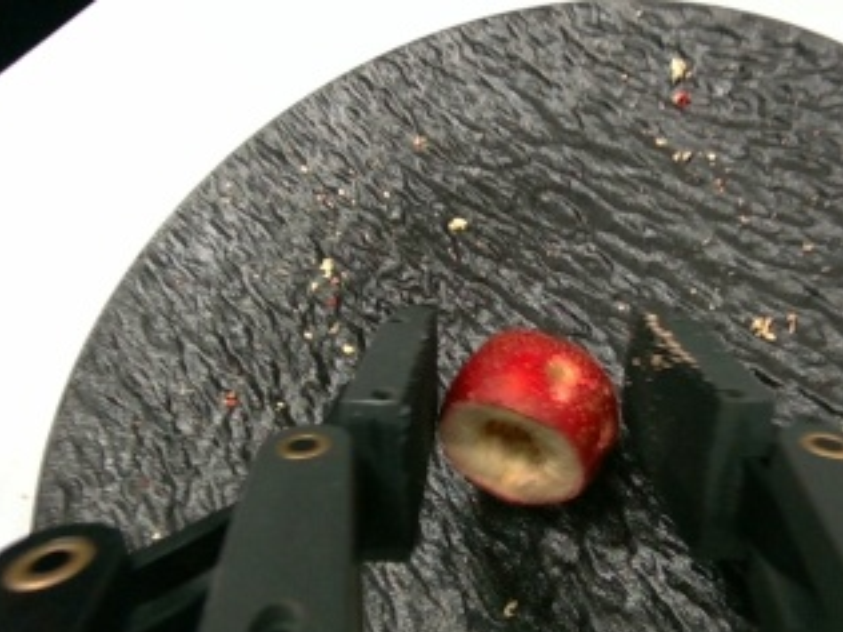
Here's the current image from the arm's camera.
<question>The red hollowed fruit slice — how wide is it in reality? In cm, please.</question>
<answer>About 2.5 centimetres.</answer>
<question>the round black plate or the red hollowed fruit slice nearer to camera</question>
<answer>The red hollowed fruit slice, I think.</answer>
